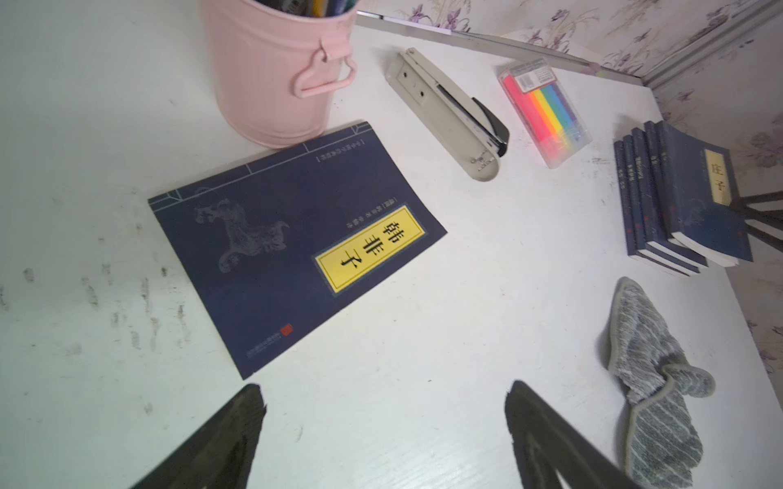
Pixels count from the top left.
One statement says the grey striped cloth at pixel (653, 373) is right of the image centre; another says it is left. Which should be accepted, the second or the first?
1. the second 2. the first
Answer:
2
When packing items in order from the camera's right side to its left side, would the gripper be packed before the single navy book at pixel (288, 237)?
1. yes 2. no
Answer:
1
